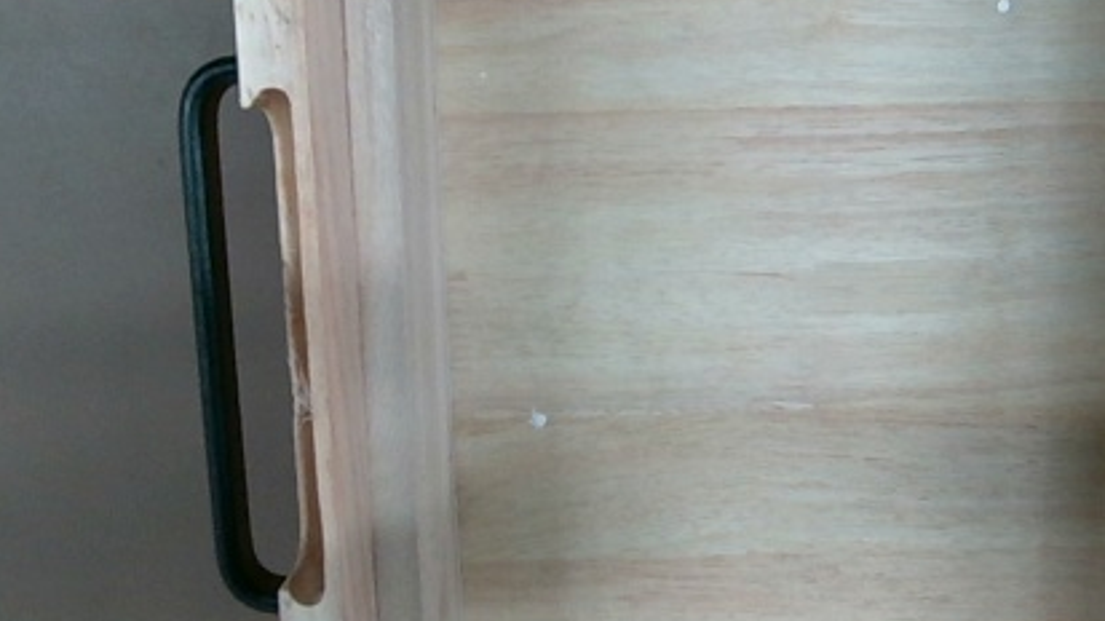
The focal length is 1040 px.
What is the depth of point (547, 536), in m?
0.373
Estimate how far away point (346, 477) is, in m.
0.272
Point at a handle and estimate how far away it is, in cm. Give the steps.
Position in the image: (218, 341)
Opposite edges: (202, 67), (253, 608)
Size in pixels = sqrt((253 - 202)**2 + (608 - 67)**2) = 543 px
Physical size ~ 16.3 cm
Depth = focal length * physical size / size in pixels = 1040 * 16.3 / 543 = 31.2 cm
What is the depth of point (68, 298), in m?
0.570
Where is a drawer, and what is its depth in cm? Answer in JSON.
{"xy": [806, 263], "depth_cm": 35.6}
